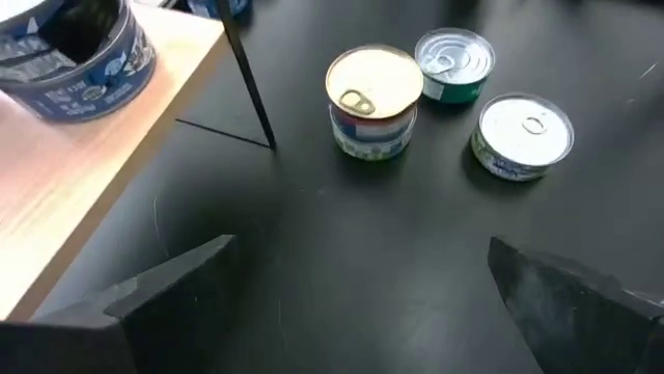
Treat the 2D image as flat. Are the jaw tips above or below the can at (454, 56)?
below

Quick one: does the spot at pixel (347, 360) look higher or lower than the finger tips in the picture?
lower

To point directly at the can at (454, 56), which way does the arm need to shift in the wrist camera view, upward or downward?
up

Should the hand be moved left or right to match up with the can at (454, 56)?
right

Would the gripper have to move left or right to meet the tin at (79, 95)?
left

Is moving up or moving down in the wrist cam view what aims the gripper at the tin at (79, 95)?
up

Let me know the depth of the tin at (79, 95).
17.8 centimeters

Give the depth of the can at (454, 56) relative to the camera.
36.6 centimeters

